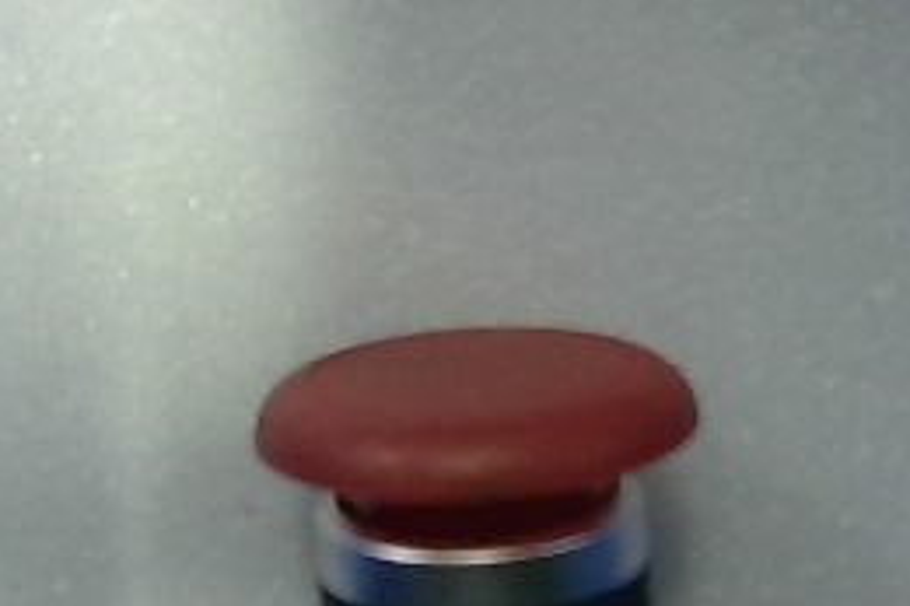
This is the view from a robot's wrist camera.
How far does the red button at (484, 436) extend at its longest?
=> 1.4 in
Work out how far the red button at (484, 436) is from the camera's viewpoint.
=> 5.1 in
